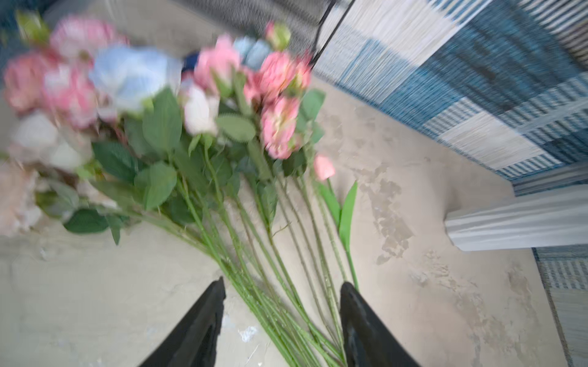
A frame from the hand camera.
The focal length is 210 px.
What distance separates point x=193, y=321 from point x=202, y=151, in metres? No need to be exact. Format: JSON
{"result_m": 0.21}
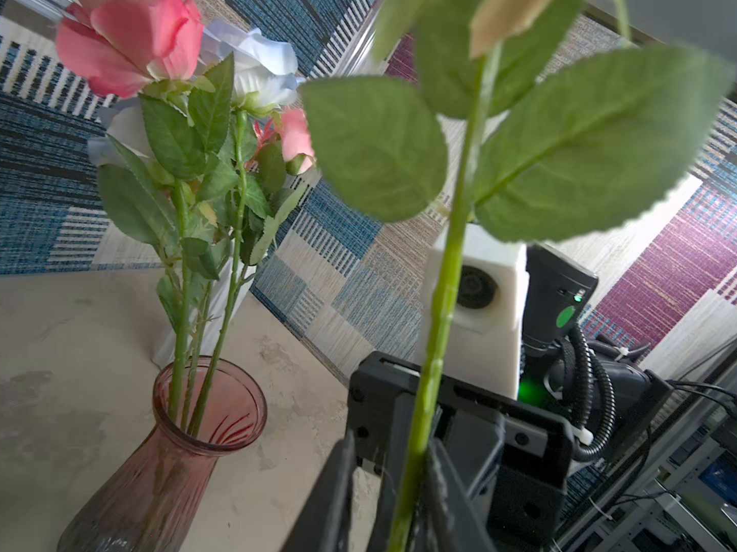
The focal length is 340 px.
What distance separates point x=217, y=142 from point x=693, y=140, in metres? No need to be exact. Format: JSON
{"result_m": 0.23}
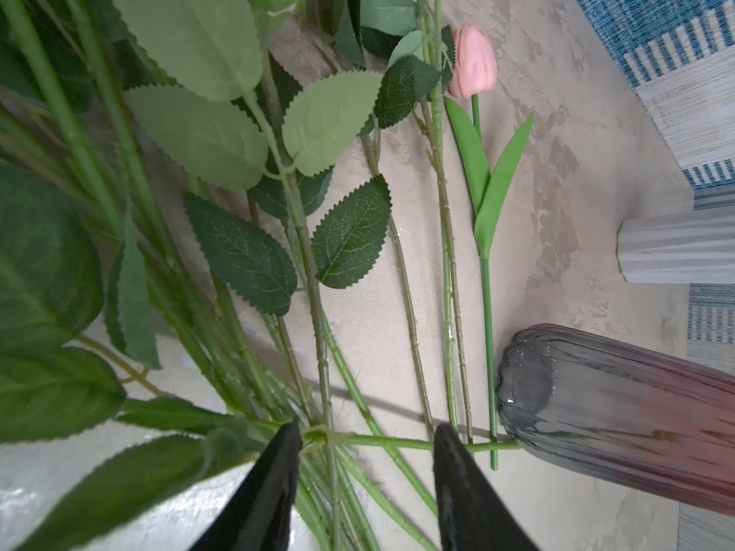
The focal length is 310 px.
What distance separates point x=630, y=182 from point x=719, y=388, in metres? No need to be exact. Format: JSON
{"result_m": 0.37}
